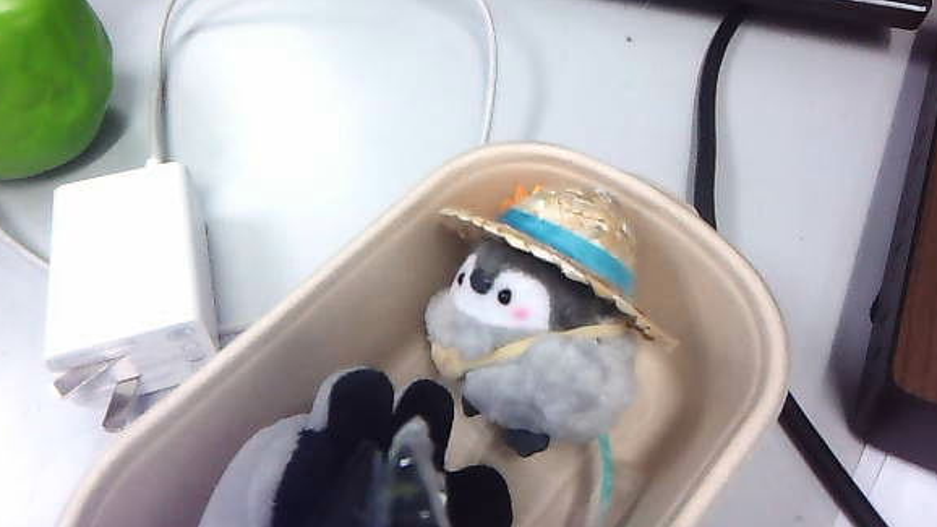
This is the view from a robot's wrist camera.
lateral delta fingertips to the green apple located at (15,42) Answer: Left 14.0cm
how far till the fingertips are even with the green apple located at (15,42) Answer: 16.6cm
